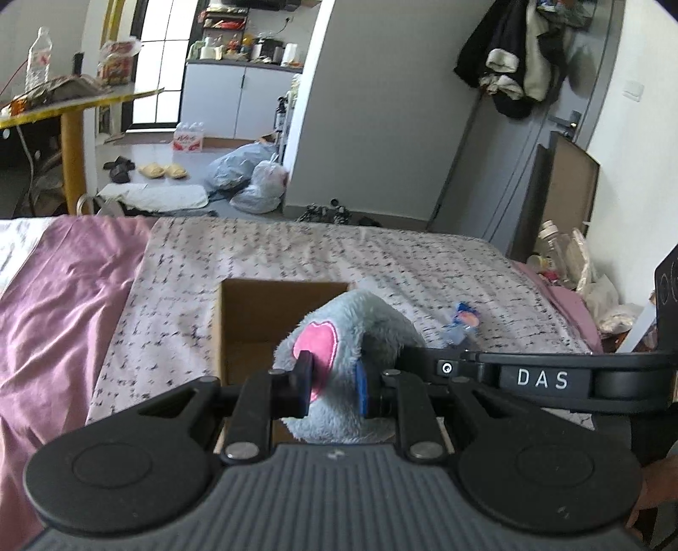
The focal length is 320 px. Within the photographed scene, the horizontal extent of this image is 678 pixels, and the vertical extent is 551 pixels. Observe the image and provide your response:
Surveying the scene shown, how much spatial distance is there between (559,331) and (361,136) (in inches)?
50.71

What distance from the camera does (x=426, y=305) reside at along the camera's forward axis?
549mm

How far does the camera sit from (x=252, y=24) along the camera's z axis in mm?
2029

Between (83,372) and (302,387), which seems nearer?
(302,387)

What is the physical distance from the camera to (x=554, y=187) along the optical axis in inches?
31.45

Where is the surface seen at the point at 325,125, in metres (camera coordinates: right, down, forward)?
(-0.049, -0.762, 1.387)

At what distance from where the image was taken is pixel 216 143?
7.484 feet

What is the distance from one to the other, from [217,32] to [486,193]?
2.550 m

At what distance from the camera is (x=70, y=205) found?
676 mm

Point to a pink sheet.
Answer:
[55,288]

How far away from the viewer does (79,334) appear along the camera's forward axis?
318 mm

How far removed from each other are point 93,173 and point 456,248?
70.52 inches

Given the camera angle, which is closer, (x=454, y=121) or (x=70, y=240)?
(x=70, y=240)

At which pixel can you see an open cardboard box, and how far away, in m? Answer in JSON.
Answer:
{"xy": [254, 314], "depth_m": 0.359}

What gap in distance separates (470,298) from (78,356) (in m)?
0.674

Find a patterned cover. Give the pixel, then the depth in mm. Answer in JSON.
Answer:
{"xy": [339, 259], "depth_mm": 601}

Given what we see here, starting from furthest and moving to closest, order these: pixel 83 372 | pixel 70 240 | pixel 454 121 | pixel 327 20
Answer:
pixel 454 121 > pixel 327 20 > pixel 70 240 > pixel 83 372

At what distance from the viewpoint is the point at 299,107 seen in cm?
139.5

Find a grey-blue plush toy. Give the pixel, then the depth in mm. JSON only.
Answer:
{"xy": [365, 335], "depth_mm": 146}

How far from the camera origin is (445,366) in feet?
0.407

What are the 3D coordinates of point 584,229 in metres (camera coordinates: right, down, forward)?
(0.974, -0.215, 0.940)
